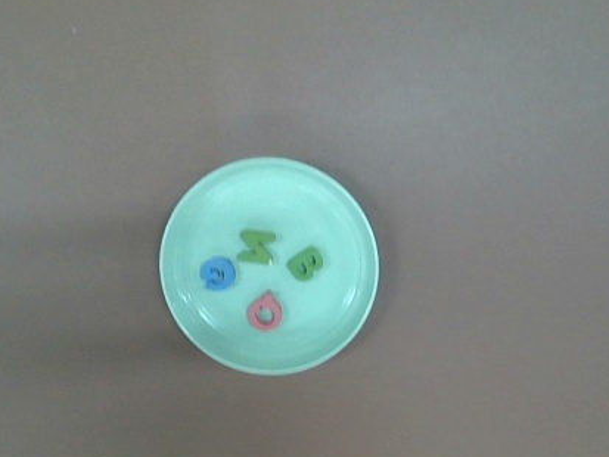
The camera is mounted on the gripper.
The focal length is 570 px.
Edge to edge, how wide is the pale green plate at 270,220? Measure in cm.
Answer: 19.9
Depth estimate for the pale green plate at 270,220, please. Measure in cm.
Answer: 52.8
